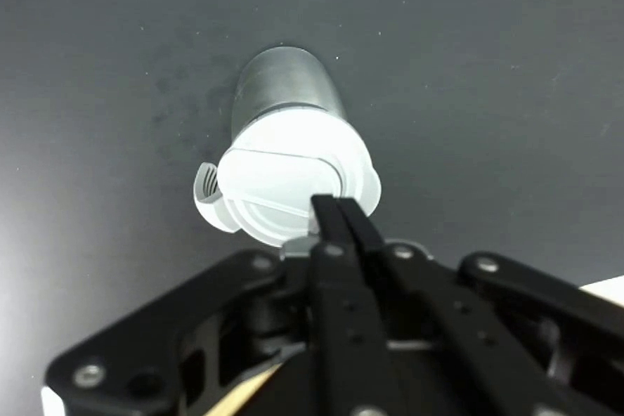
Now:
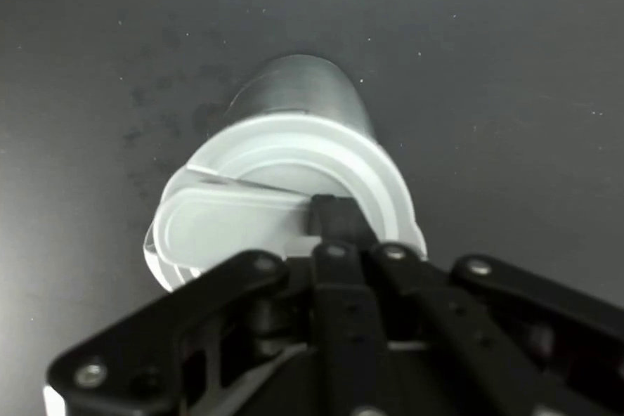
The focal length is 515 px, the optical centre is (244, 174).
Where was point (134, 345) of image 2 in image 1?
on the gripper
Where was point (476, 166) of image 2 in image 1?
[429, 115]
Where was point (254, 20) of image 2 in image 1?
[249, 17]
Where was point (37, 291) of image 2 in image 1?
[90, 251]
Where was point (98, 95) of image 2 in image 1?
[127, 88]
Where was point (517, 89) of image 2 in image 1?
[455, 53]
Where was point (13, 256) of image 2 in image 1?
[67, 225]
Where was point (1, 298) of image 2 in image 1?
[61, 260]
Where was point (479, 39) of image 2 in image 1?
[423, 18]
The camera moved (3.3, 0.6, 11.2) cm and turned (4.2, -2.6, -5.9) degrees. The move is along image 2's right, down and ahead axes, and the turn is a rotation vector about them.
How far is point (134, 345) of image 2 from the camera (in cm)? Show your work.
Same point in image 1: it moves with the camera, so can't triangulate
Estimated depth ≈ 9.2 cm
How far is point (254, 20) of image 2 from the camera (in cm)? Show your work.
Same point in image 1: (249, 17)
Lens distortion: small
With the camera's turn undone = (249, 17) rotated by (-4.2, 2.6, 5.9) degrees = (286, 60)
Parallax in y = 60 − 20 = 40 px
Pixels from centre = 60 − 174 = -114 px
Depth = (focal length × move down − pixels from centre × move ahead) / parallax = (515 × 0.6 − (-114) × 11.2) / 40 = (309 − (-1276.8)) / 40 = 1585.8 / 40 = 39.6 cm
